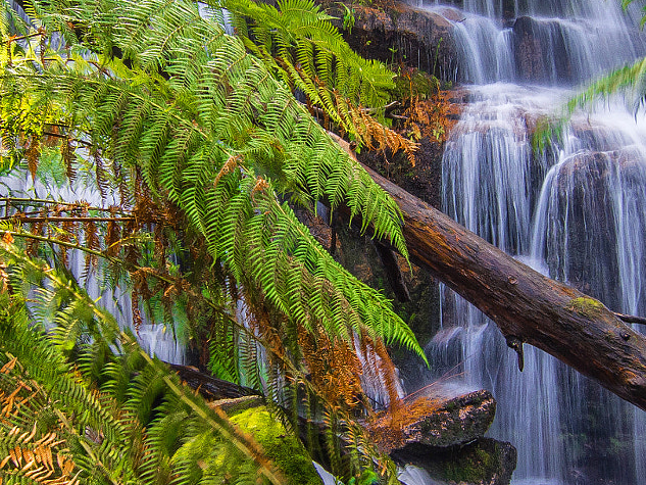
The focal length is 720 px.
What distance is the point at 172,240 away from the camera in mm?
1594

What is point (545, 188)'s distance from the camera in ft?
18.4

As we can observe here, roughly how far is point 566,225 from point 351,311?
4448 millimetres

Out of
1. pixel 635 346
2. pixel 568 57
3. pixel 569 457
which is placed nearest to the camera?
pixel 635 346

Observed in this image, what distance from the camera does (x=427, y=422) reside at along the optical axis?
4159 millimetres

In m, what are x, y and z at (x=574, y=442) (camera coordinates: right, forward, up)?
(1.79, 5.17, -1.42)

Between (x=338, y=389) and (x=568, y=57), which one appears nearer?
(x=338, y=389)

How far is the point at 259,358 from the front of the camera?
1.47 m

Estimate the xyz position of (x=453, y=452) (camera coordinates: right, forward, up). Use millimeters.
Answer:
(788, 4363, -1255)

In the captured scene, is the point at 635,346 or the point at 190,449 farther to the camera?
the point at 635,346

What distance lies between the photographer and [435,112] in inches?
228

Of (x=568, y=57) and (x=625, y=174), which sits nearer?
(x=625, y=174)

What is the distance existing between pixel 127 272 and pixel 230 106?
0.43 meters

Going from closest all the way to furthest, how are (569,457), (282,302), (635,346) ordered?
(282,302) → (635,346) → (569,457)

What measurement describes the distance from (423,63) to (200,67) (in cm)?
498

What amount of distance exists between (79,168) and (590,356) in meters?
1.83

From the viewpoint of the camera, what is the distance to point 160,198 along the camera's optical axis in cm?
151

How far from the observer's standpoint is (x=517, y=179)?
5.63 meters

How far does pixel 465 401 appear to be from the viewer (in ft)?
14.5

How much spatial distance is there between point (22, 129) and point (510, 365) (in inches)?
168

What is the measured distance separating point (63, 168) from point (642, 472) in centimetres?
463

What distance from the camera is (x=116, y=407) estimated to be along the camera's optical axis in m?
1.23

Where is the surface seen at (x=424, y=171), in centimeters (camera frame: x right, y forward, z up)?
(81, 570, 58)
